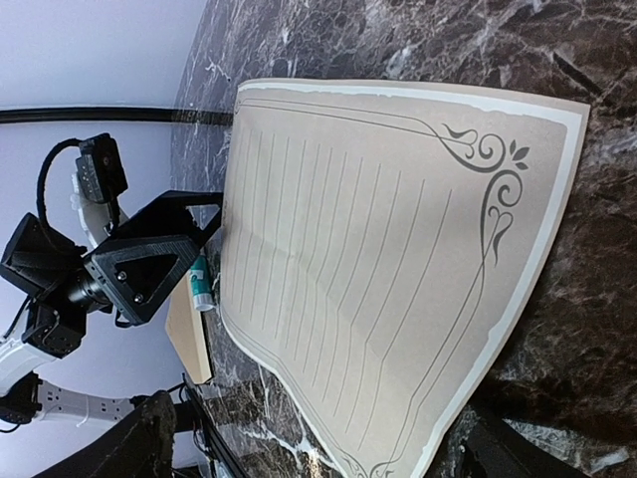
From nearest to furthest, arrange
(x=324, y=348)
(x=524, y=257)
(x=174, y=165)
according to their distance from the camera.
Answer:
(x=524, y=257)
(x=324, y=348)
(x=174, y=165)

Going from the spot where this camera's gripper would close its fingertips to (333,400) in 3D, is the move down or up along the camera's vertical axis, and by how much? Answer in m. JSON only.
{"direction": "down", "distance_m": 0.029}

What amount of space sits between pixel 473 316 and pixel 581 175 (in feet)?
0.16

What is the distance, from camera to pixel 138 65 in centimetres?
65.4

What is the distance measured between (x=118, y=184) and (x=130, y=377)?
0.70 m

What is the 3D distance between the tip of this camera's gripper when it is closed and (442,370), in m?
0.04

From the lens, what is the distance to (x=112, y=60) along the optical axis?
0.61 meters

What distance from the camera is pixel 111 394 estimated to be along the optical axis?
710mm

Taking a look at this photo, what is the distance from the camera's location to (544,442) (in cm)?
6.5

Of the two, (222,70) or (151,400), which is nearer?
(151,400)

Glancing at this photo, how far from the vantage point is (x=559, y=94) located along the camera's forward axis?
0.06 m

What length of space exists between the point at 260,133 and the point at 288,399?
7.32 inches

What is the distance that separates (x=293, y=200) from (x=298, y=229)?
1.8 centimetres

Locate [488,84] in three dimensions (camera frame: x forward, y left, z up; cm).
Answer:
(8.1, -5.1, 4.4)

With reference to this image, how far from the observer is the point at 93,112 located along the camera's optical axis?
2.552ft

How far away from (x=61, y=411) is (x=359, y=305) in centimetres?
56.2

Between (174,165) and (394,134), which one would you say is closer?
(394,134)

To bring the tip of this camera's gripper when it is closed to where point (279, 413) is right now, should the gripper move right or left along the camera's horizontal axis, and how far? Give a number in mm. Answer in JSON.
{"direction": "left", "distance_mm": 22}

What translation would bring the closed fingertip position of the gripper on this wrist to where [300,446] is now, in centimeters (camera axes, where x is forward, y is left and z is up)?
(10.4, 0.6, -8.4)

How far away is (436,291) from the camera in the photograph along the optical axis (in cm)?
10.3

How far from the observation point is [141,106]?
2.721ft

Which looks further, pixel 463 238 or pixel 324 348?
pixel 324 348

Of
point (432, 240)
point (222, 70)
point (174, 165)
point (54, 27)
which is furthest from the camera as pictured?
point (174, 165)

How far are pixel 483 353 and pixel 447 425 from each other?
0.100ft

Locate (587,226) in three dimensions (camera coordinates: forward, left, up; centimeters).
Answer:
(6.0, -6.4, 0.3)

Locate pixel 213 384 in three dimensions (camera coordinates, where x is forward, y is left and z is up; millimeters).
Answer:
(439, 135, -204)

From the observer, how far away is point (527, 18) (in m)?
0.07
